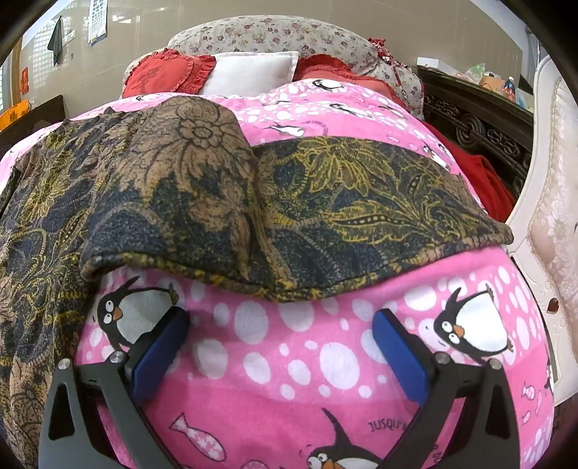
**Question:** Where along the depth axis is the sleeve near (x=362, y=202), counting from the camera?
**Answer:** about 13.1 cm

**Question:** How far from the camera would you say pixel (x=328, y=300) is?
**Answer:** about 10.1 cm

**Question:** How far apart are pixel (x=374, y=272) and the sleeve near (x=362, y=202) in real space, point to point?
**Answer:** about 5.2 cm

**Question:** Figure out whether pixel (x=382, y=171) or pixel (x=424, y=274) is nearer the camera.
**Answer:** pixel (x=424, y=274)

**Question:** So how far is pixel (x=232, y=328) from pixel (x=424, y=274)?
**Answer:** about 10.0 cm

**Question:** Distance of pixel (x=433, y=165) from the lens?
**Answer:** about 16.7 cm

